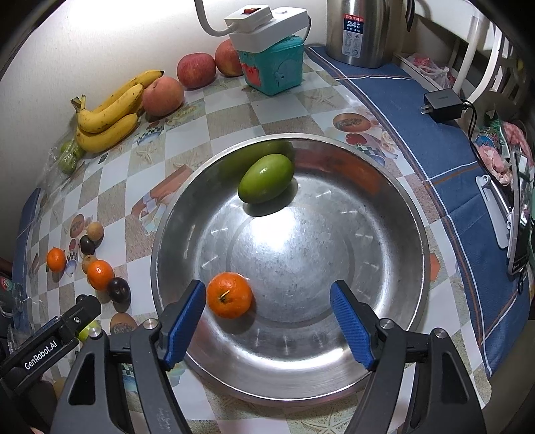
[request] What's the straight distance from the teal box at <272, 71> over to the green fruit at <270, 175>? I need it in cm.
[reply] 17.3
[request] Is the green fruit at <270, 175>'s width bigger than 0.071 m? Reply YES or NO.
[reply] NO
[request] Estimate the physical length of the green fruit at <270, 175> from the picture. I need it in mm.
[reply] 56
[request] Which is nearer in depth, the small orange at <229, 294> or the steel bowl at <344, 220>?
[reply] small orange
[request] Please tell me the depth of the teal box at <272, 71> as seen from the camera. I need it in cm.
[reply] 21.7
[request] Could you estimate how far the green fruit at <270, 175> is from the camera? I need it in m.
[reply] 0.173
